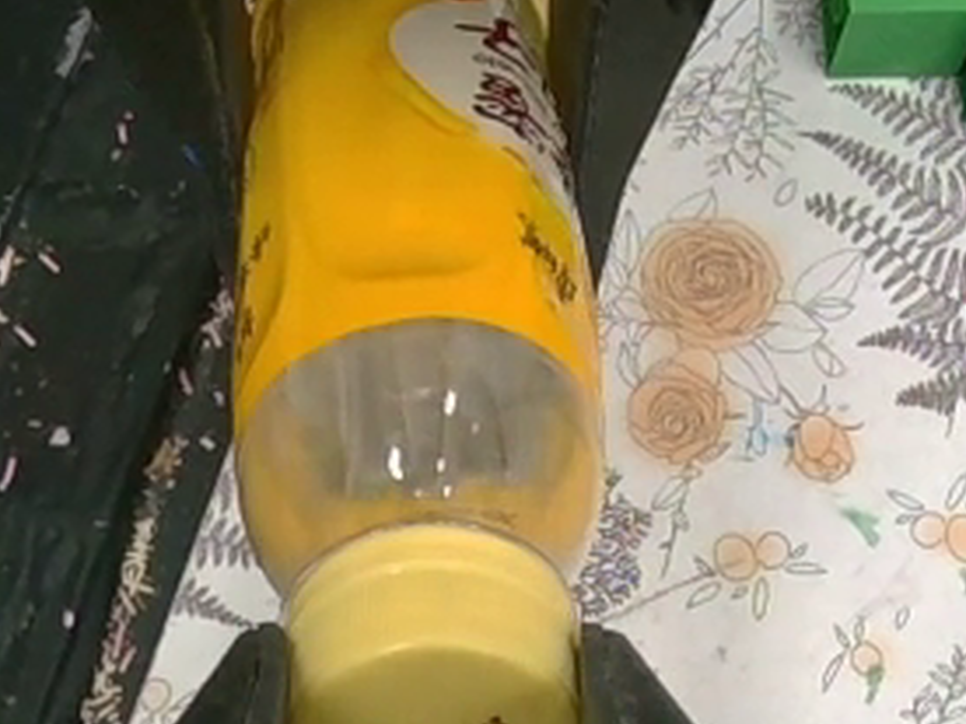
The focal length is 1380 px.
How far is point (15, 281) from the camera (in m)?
0.400
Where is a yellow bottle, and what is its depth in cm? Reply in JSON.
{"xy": [414, 348], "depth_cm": 15.6}
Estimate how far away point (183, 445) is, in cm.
39.1
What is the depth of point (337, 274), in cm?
16.6
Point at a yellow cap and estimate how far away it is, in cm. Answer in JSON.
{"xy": [432, 631], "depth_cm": 12.8}
